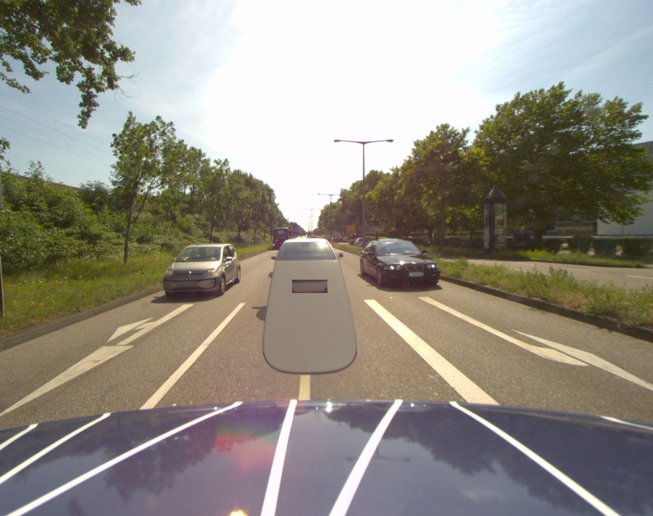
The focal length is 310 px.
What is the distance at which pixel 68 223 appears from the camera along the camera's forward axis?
16.6m

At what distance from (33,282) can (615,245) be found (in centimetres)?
3666

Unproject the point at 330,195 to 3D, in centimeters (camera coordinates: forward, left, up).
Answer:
(6143, -21, 1242)

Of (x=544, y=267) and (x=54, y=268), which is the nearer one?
(x=54, y=268)

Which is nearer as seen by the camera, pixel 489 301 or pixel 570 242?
pixel 489 301

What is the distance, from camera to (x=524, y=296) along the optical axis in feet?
24.3

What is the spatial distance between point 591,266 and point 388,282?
51.2 ft

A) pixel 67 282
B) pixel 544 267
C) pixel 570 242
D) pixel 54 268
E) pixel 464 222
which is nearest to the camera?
pixel 67 282

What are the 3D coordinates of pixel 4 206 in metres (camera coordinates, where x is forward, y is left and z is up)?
(14.04, 16.48, 2.59)

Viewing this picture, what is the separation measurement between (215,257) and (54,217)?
42.1 feet

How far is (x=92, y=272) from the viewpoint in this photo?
42.7 ft

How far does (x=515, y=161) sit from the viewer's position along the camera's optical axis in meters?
31.8

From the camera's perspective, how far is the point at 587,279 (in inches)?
506

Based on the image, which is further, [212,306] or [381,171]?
[381,171]

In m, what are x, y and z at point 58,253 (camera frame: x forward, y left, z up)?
(13.23, 12.57, 0.18)

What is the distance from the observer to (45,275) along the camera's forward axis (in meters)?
10.9

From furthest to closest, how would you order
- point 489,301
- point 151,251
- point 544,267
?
point 151,251, point 544,267, point 489,301

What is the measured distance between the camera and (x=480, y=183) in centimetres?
2958

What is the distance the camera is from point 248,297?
894 cm

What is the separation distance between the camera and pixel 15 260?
10.6 meters

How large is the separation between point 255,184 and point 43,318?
1472 inches

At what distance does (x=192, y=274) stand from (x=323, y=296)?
3916 millimetres

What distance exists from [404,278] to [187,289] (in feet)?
20.3
